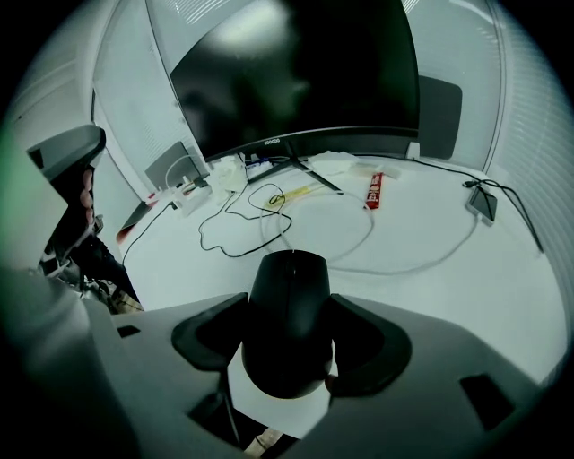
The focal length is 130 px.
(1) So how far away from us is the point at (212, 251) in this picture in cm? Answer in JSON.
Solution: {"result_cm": 24.5}
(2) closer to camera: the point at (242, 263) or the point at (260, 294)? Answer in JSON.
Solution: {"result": "point at (260, 294)"}
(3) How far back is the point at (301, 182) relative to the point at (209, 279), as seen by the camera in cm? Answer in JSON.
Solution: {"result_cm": 13.3}
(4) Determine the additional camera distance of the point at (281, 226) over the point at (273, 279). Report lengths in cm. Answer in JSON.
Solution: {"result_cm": 14.2}
